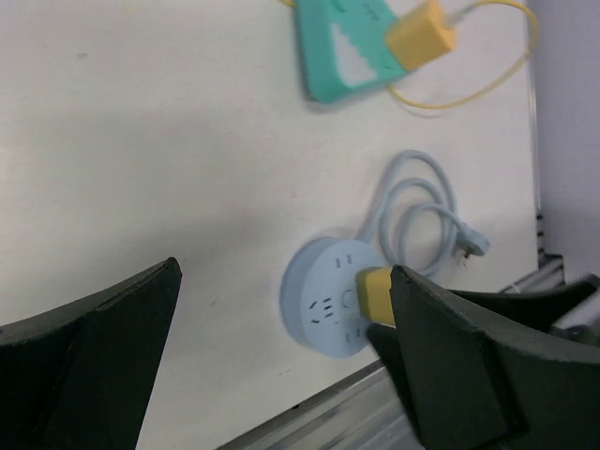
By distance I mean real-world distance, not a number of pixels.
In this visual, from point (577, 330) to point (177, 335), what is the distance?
0.247 m

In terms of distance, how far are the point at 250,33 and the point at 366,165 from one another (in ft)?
0.509

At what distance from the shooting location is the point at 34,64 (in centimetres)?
20.3

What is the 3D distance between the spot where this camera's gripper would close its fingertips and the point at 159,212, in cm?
13.2

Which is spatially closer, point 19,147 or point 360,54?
point 19,147

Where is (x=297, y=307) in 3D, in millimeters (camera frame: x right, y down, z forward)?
(-1, 62, 284)

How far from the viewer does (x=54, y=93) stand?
208 mm

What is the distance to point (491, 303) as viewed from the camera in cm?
27.3

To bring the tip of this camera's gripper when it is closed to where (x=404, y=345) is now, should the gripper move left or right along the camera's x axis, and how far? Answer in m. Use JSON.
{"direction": "right", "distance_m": 0.043}

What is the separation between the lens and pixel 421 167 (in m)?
0.406

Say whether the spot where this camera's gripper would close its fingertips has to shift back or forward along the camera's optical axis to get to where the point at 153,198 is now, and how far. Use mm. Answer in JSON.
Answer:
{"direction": "forward", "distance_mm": 92}

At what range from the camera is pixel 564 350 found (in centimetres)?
6.6

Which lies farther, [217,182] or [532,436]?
[217,182]

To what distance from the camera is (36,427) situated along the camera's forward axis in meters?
0.071

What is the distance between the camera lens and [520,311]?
0.260m

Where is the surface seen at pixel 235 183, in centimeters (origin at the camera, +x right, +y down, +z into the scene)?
(-4.7, -3.3, 27.6)

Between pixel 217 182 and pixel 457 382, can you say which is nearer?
pixel 457 382

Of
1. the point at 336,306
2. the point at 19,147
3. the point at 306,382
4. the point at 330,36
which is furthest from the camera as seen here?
the point at 306,382

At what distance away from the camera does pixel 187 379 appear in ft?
0.849

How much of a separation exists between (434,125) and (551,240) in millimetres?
398

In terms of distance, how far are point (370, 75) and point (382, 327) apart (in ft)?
0.640

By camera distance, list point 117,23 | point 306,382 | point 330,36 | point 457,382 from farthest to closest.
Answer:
point 306,382 > point 330,36 > point 117,23 > point 457,382

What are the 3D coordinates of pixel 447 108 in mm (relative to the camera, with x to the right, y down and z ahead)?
(176, -141, 431)

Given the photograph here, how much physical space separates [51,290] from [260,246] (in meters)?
0.140

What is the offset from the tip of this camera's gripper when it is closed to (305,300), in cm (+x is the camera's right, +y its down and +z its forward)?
(1.1, 3.9, 13.4)

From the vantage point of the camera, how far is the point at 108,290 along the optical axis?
10.9 cm

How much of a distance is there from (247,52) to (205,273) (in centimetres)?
17.0
